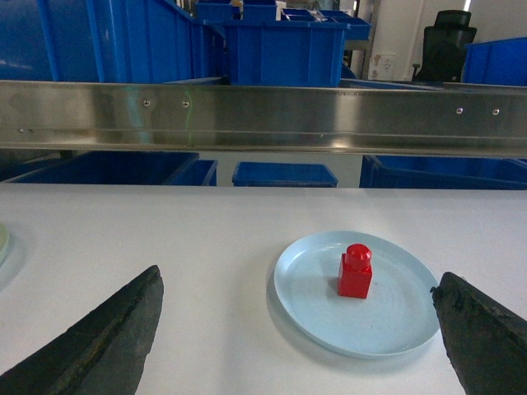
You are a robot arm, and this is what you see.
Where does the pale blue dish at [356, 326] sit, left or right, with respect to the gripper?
right
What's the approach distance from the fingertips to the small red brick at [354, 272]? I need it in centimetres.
18.8
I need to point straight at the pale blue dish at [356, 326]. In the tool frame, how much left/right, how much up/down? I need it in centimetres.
7.5 to the right and 20.2 down
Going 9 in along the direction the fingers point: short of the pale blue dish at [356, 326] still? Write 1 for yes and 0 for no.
0
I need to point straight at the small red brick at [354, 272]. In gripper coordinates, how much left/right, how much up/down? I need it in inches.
3.0 to the right and 6.5 down
